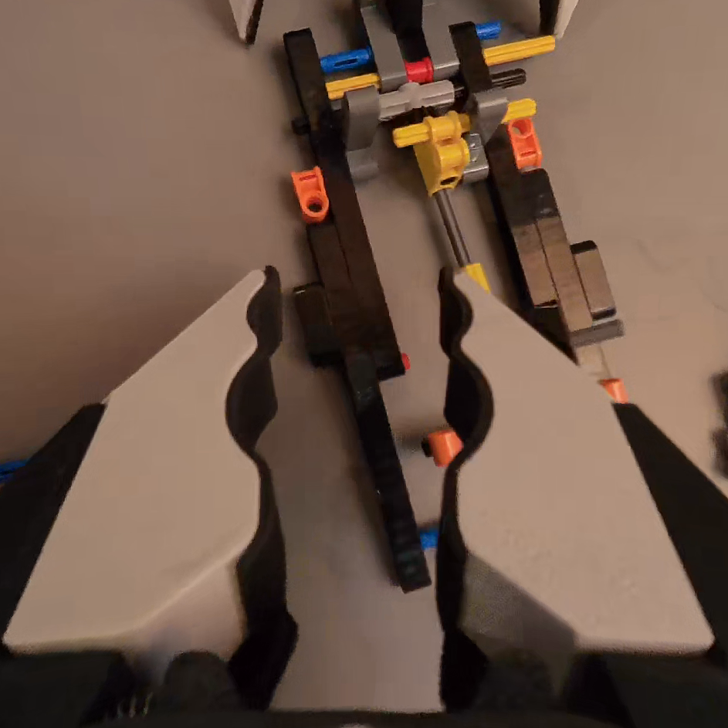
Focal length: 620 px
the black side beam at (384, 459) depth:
7 inches
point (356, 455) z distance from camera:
7 inches
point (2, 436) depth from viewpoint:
7 inches
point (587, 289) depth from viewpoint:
7 inches
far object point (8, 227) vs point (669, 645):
point (8, 227)
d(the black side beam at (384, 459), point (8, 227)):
5 inches
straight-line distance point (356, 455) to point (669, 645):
5 inches
